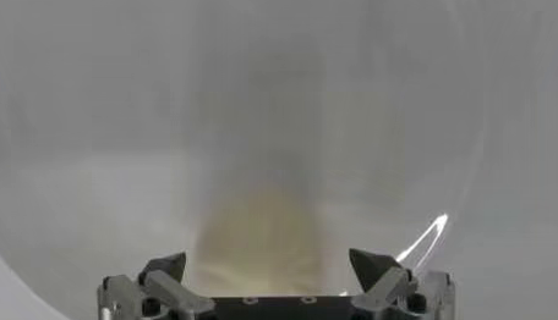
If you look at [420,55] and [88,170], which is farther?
[420,55]

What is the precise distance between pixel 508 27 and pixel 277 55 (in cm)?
15.4

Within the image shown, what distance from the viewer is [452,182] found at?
0.27m

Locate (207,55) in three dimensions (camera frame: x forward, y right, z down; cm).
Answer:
(23.8, -4.3, -6.2)

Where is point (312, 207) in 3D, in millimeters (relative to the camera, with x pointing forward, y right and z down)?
(257, 21, 30)

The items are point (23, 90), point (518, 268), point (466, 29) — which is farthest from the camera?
point (518, 268)

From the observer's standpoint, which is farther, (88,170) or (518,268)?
(518,268)

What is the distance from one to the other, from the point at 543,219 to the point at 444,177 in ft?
0.29

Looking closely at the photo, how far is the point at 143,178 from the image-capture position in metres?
0.24

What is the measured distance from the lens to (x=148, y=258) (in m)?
0.24

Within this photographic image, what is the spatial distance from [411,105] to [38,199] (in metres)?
0.23

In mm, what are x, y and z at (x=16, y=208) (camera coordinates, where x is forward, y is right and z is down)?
(218, -149, 27)

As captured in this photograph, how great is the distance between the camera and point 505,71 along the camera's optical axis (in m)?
0.27

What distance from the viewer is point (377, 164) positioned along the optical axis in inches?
10.23

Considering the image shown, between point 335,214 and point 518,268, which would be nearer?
point 335,214

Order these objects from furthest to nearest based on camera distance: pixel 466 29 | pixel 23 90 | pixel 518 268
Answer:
pixel 518 268
pixel 466 29
pixel 23 90

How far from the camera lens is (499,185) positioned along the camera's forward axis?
0.918 ft

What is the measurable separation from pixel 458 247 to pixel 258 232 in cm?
13.5

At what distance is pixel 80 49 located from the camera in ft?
0.73

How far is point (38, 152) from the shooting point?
0.22 metres

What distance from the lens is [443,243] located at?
0.27m

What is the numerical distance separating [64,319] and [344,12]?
25.4cm

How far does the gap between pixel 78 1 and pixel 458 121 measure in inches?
9.38
